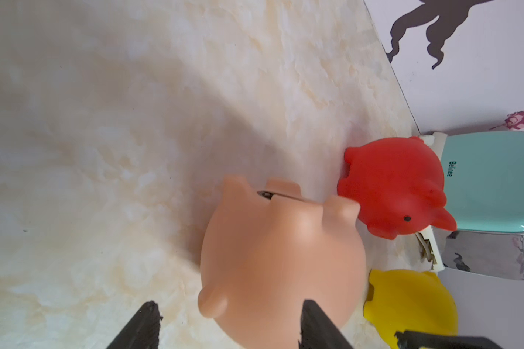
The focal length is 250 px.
Query: Left or right: where is the red pig at (395, 190) relative to the jaws?
Result: right
Query: Estimate the straight-line distance from the gripper tips to the yellow pig at (407, 309). In metres, please.
Result: 0.367
Query: From the tips of the fingers, how far forward along the approach axis is the red pig at (395, 190)? In metres, please.
Result: 0.176
